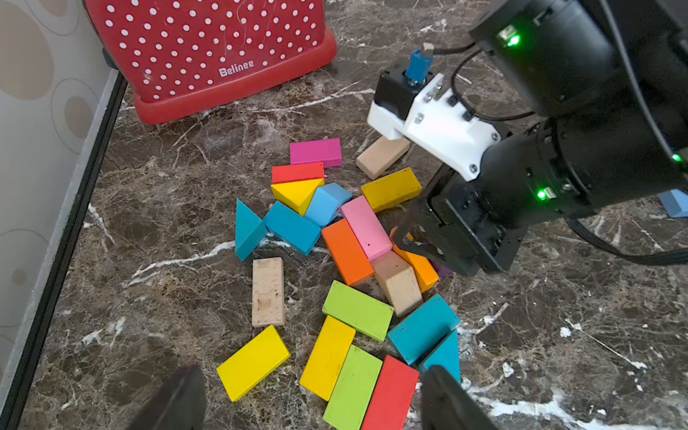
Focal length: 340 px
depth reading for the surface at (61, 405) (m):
0.301
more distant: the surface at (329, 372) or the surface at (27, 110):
surface at (27, 110)
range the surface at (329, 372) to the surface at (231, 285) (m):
0.127
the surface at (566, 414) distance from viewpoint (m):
0.308
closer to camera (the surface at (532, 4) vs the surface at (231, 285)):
surface at (532, 4)
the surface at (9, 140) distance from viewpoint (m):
0.351
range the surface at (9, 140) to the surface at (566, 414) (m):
0.616
